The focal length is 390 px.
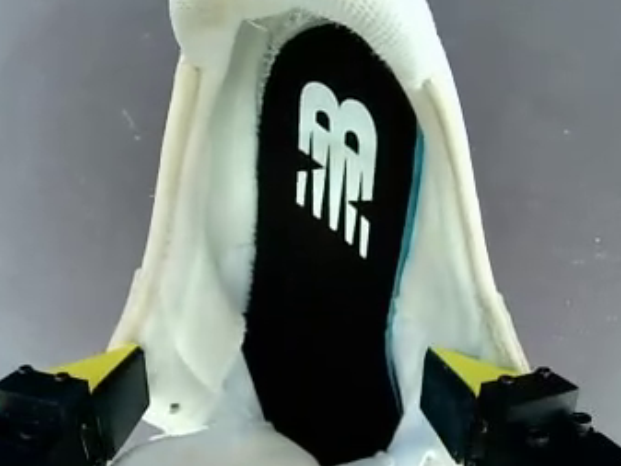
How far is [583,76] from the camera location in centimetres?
15.0

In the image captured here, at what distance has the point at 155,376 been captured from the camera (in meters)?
0.10

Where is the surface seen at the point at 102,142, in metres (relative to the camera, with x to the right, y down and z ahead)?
(-0.108, -0.046, 0.178)

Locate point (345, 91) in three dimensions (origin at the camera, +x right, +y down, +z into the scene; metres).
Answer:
(0.012, -0.047, 0.124)

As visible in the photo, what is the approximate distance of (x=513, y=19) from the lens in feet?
0.48

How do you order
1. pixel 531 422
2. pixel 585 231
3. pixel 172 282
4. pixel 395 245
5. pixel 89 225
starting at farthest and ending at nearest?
pixel 89 225 → pixel 585 231 → pixel 395 245 → pixel 172 282 → pixel 531 422

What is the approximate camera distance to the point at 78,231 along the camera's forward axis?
7.61 inches

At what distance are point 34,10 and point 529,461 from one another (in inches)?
11.13

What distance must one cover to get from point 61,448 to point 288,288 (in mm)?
102

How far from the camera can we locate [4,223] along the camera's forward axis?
19.8 centimetres

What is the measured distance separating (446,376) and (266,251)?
82mm

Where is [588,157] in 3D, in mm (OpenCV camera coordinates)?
(144, -36, 161)

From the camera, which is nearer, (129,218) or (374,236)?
(374,236)

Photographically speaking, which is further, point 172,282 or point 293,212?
point 293,212

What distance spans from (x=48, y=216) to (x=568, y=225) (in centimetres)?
28.9

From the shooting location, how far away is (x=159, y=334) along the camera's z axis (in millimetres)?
101

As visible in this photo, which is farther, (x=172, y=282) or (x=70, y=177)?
(x=70, y=177)

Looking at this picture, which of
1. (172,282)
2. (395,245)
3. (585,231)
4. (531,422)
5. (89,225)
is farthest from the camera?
(89,225)

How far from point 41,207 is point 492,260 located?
0.827 ft

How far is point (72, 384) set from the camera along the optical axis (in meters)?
0.07

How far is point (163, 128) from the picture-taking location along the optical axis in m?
0.17

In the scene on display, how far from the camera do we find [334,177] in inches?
5.32

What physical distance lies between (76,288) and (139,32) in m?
0.15
